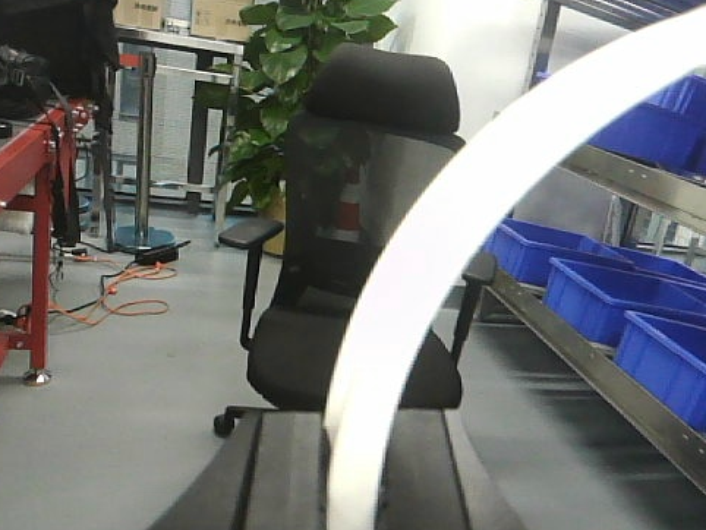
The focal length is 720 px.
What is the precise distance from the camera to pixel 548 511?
195.0 cm

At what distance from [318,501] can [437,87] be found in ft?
6.100

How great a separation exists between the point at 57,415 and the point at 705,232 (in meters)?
1.733

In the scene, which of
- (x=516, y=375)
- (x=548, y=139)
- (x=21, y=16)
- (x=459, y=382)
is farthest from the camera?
(x=516, y=375)

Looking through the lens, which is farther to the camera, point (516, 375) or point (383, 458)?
point (516, 375)

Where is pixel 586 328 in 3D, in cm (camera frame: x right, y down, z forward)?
(69.6, 19.0, 218.9)

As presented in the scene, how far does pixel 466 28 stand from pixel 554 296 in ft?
3.525

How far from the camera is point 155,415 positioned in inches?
81.50

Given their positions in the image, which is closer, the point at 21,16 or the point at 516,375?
the point at 21,16

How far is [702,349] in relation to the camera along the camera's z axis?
2.058 meters

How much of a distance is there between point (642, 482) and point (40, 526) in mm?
1629

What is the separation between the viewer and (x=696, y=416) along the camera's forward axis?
177.5 cm

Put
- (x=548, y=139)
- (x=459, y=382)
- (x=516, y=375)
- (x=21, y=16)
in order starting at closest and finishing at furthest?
(x=548, y=139) → (x=459, y=382) → (x=21, y=16) → (x=516, y=375)

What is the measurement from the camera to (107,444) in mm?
1910

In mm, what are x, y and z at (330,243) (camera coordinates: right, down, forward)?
(-61, -57, 1933)

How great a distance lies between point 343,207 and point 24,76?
2.903 feet

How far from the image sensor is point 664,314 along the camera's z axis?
7.098 feet

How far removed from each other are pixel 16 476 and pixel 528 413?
1544mm

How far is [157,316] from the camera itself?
2653mm

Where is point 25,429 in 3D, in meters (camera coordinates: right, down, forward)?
(-0.864, 0.435, 1.917)

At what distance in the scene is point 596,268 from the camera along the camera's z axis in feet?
7.950

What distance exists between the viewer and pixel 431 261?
0.087 m

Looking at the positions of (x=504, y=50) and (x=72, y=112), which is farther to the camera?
(x=504, y=50)
